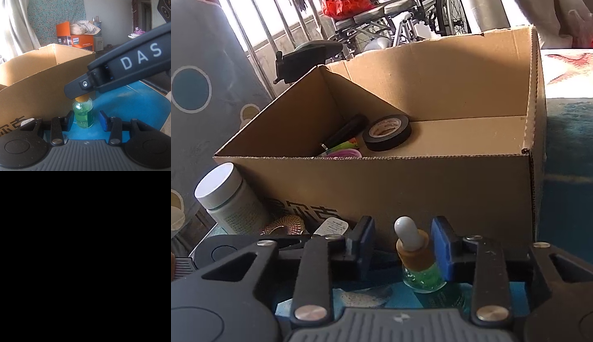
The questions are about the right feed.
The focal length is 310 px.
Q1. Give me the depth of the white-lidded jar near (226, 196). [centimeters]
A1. 26.4 centimeters

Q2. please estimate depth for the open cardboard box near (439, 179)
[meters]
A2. 0.178 meters

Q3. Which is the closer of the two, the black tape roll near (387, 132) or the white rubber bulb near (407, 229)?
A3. The white rubber bulb

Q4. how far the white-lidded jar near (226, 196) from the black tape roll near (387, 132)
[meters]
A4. 0.242 meters

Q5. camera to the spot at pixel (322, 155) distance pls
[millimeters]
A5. 421 millimeters

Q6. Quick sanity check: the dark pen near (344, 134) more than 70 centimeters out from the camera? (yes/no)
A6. No

